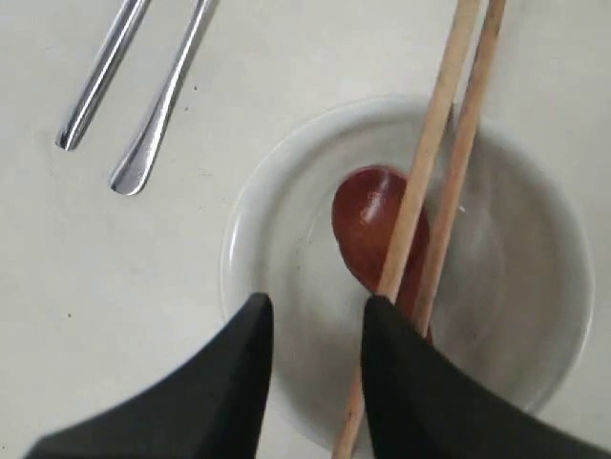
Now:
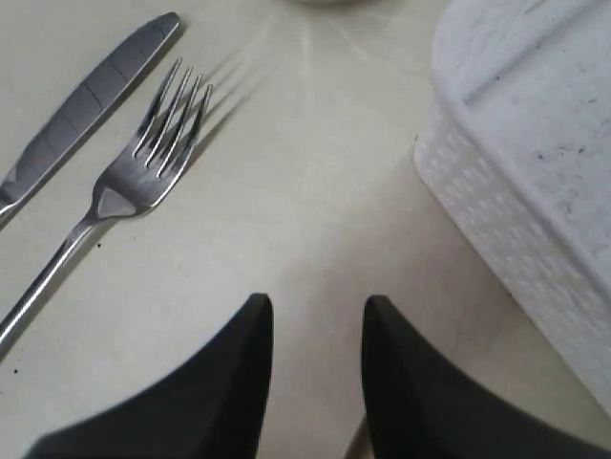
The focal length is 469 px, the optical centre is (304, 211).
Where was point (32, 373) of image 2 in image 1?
[211, 89]
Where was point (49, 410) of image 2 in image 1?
[229, 113]
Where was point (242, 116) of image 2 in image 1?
out of view
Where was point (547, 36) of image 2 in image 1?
out of view
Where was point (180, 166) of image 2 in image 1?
out of view
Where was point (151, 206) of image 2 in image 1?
out of view
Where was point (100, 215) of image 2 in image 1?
out of view
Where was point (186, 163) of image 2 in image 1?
out of view
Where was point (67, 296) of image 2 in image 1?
[224, 26]
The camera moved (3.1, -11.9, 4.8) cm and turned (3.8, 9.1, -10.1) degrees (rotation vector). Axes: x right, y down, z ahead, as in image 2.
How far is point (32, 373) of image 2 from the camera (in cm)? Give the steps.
Same point in image 1: (211, 89)
Lens distortion: small
Corrected for the turn = (211, 89) rotated by (-3.8, -9.1, 10.1) degrees = (154, 96)
Parallax in y = 96 - 373 = -277 px
Pixels from centre = 96 - 211 = -115 px
Depth = (focal length * move down - pixels from centre * move ahead) / parallax = (469 * (-11.9) - (-115) * 4.8) / (-277) = (-5581.1 - (-552)) / (-277) = -5029.1 / (-277) = 18.2 cm
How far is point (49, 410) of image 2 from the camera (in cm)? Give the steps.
Same point in image 1: (229, 113)
Lens distortion: small
Corrected for the turn = (229, 113) rotated by (-3.8, -9.1, 10.1) degrees = (168, 124)
Parallax in y = 124 - 410 = -286 px
Pixels from centre = 124 - 211 = -87 px
Depth = (focal length * move down - pixels from centre * move ahead) / parallax = (469 * (-11.9) - (-87) * 4.8) / (-286) = (-5581.1 - (-417.6)) / (-286) = -5163.5 / (-286) = 18.1 cm
